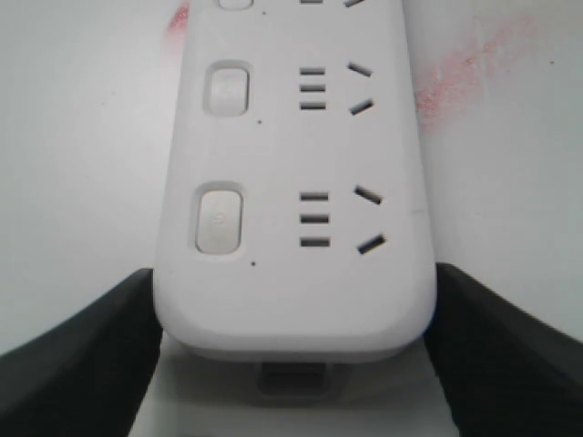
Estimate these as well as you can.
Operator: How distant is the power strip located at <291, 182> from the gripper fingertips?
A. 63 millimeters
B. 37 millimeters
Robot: B. 37 millimeters
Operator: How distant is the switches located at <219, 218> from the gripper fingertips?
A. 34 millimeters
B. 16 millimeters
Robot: A. 34 millimeters
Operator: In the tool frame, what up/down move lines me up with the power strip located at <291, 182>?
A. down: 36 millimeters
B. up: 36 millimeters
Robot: B. up: 36 millimeters
